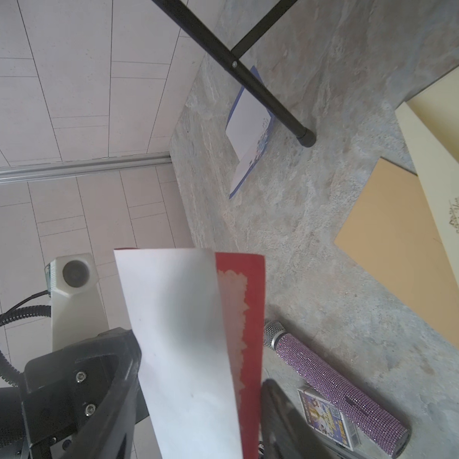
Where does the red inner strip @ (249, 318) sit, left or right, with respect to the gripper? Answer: right
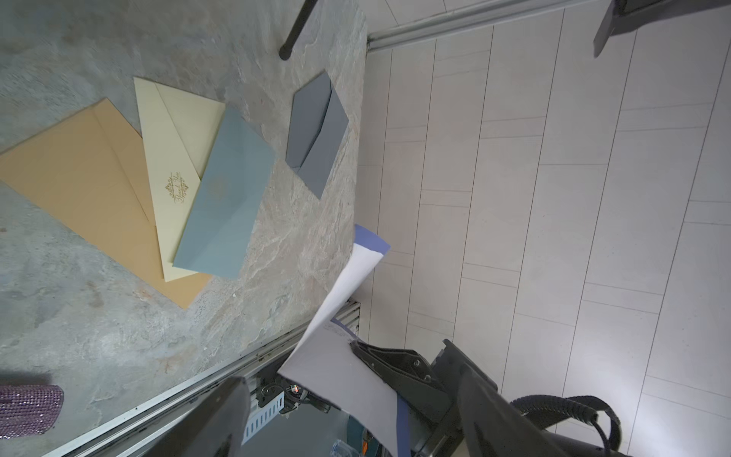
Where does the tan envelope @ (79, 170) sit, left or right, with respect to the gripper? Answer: left
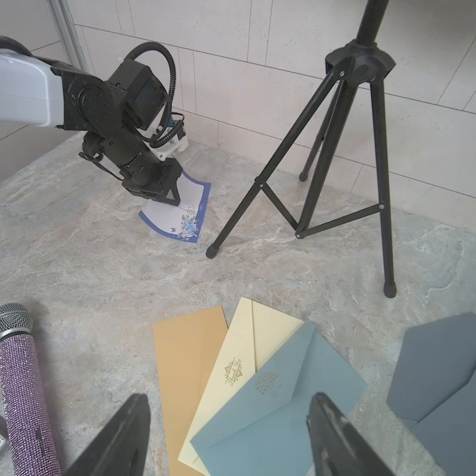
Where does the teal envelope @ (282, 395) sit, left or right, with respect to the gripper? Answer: right
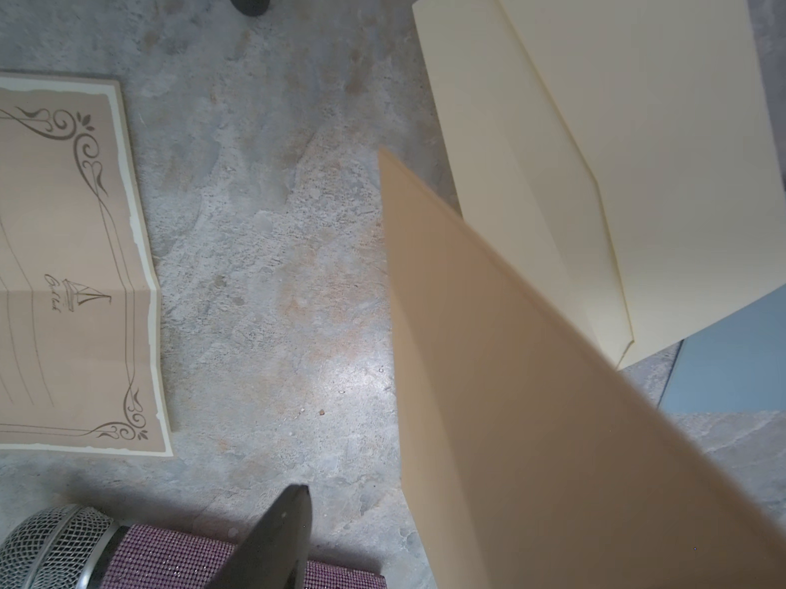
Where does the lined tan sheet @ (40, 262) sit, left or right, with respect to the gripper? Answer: left
